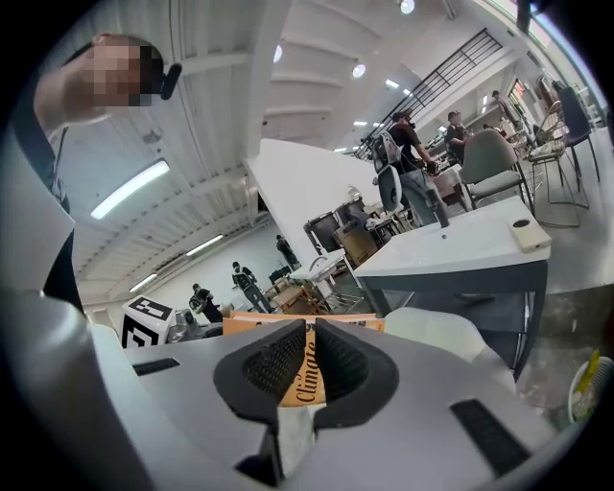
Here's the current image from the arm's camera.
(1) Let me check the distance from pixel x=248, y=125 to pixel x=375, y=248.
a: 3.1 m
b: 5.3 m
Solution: a: 3.1 m
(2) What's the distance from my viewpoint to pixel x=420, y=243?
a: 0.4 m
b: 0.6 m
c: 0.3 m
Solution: b: 0.6 m
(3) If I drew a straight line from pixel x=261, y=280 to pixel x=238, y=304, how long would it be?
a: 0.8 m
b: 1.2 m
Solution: b: 1.2 m
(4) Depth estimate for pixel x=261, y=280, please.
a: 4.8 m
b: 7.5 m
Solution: a: 4.8 m
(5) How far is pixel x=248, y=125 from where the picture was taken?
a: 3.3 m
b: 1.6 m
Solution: b: 1.6 m
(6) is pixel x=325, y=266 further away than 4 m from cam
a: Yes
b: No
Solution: b: No
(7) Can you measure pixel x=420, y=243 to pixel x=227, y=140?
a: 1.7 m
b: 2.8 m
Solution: b: 2.8 m
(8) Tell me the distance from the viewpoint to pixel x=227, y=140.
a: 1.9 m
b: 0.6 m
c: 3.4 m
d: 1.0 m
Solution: a: 1.9 m
